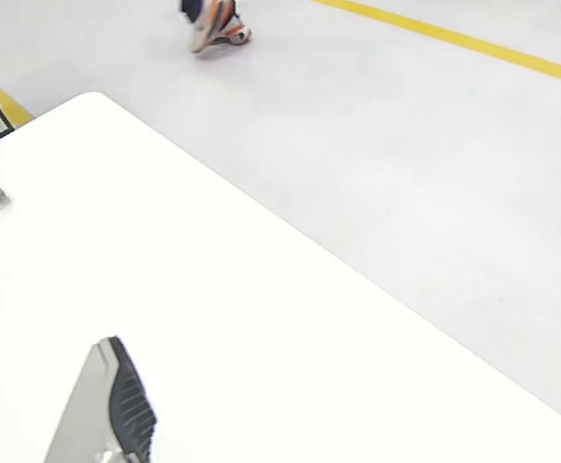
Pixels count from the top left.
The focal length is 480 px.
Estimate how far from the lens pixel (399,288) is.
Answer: About 45.1 in
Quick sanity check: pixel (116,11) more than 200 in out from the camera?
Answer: No
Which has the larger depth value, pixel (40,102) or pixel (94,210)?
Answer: Pixel (40,102)
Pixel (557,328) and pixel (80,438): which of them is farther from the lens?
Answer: Pixel (557,328)
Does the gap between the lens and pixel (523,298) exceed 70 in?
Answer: No
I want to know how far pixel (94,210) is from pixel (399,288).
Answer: About 30.0 in
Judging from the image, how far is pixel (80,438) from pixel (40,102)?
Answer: About 82.0 in
